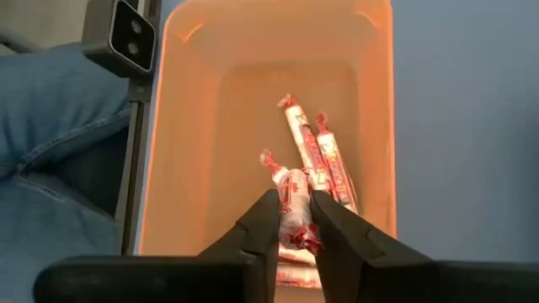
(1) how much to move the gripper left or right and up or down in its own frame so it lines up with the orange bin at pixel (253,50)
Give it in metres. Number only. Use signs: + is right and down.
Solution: (-0.025, -0.056)
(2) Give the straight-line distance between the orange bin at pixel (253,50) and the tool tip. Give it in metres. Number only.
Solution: 0.135
